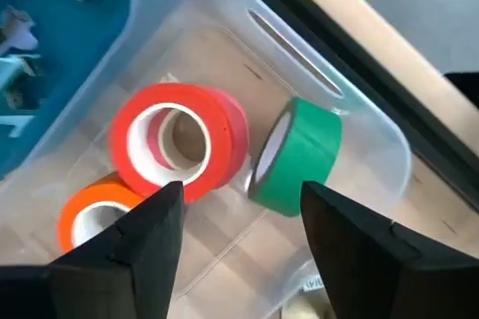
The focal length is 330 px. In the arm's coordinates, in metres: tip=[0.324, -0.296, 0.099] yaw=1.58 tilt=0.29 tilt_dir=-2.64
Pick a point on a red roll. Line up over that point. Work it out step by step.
Red roll: pixel (146, 171)
Where the gripper would land: (255, 148)
Error right in the picture ≈ -0.056 m
Error up in the picture ≈ -0.005 m
Picture right, in the arm's axes = (cos(yaw), sin(yaw)) = (cos(1.58), sin(1.58)) = (-0.009, 1.000)
Picture up, in the arm's axes = (-sin(yaw), cos(yaw)) = (-1.000, -0.009)
Move = error right · picture right + error up · picture up = -0.056 · (-0.009, 1.000) + (-0.005) · (-1.000, -0.009) = (0.006, -0.056) m
New position = tip + move = (0.324, -0.296) + (0.006, -0.056) = (0.330, -0.352) m
Distance to move = √(0.006² + (-0.056)²) = 0.056 m
Lined up before moving (within 0.02 m)? 0.056 ≥ 0.02, so no
